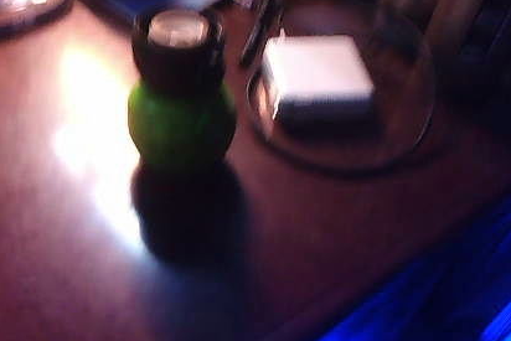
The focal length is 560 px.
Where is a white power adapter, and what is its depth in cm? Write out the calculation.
Position in the image: (316, 78)
Opposite edges: (263, 77), (370, 77)
Size in pixels = 370 - 263 = 107 px
Real size ≈ 8.9 cm
Depth = focal length × real size / size in pixels = 560 × 8.9 / 107 = 46.6 cm
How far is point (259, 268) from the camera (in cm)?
36.7
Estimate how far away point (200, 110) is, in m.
0.375
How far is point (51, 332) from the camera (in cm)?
32.9
